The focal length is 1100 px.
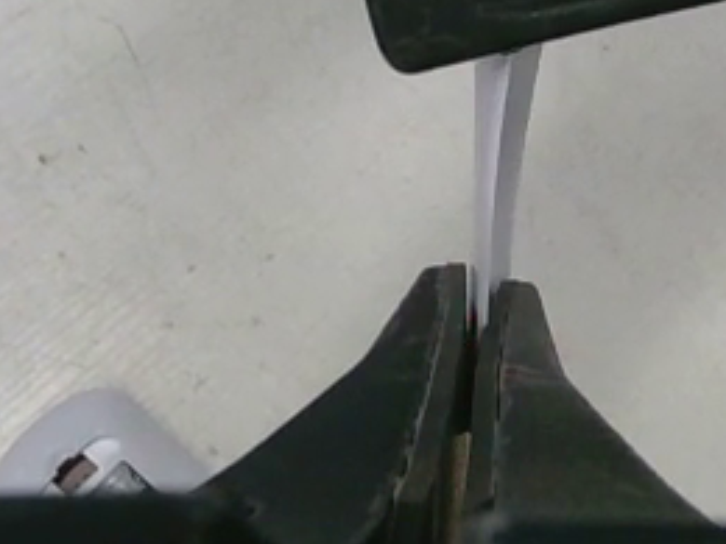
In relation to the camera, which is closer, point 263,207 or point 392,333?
point 392,333

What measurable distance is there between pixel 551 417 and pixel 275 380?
0.249 m

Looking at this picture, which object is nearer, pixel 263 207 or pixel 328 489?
pixel 328 489

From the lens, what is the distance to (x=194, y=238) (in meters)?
0.344

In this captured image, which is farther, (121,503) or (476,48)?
(476,48)

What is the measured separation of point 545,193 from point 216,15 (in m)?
0.123

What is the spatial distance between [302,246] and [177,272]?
38 mm

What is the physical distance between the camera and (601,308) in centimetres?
36.1

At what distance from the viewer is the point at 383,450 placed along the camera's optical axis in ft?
0.292

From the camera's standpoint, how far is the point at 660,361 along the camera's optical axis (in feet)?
1.184

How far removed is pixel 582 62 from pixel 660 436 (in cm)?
13.1

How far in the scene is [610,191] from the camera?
1.213ft

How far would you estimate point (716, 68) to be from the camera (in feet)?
1.268

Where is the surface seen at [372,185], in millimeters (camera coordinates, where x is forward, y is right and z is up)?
(356, 4, 28)

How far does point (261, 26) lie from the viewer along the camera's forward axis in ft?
1.184

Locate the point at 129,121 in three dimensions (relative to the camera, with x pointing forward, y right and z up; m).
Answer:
(0.348, -0.071, 0.047)

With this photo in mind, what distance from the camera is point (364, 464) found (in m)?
0.086
